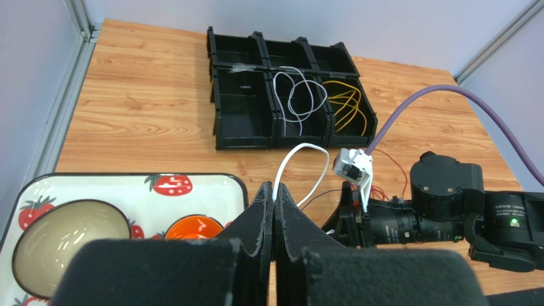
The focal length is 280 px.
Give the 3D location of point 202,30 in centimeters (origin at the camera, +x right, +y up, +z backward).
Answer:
(-19.9, 33.8, -74.2)

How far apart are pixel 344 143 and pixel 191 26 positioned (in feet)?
1.652

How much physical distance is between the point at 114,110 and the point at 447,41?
0.970m

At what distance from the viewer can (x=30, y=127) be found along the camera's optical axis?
488 millimetres

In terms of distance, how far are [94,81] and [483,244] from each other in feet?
2.359

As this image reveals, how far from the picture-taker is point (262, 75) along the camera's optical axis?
2.010 ft

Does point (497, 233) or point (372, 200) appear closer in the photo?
point (497, 233)

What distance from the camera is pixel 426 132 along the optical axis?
2.545 feet

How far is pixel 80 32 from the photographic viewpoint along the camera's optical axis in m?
0.670

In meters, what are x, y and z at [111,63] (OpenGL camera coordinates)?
(-0.370, 0.207, -0.614)

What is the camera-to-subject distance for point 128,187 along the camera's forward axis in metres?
0.476

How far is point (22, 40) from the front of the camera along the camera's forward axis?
1.540ft

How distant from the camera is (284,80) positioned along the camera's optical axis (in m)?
0.643

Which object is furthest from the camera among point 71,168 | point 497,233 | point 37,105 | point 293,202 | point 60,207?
point 37,105

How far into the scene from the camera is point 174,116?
0.584 meters

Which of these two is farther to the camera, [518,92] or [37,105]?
[518,92]

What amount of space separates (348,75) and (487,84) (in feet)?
1.940

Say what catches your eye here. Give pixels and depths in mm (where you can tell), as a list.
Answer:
- pale bowl (64,239): 371 mm
- black bin (246,121): 626 mm
- white cable (282,166)
